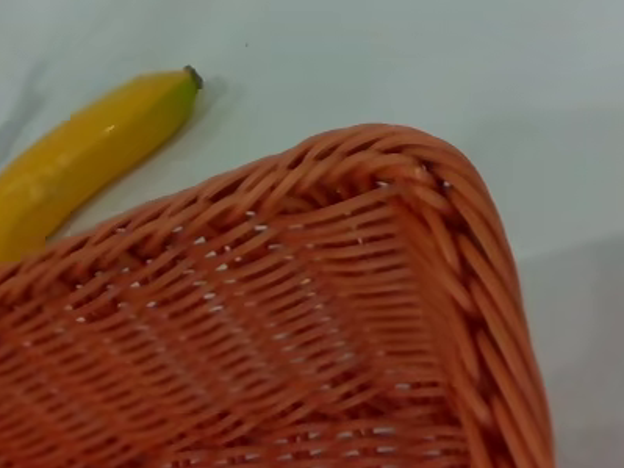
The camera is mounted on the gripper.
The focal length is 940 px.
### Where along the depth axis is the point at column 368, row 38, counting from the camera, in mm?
463 mm.

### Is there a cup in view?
No, there is no cup in view.

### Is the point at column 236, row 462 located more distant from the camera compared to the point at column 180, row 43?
No.

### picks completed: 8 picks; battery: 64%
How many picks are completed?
8 picks have been completed.

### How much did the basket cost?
I can't tell the basket's price from the photo.

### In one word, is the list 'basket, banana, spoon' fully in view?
No

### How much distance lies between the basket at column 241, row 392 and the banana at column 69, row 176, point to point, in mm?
182 mm.

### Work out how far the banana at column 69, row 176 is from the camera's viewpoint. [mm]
478 mm.

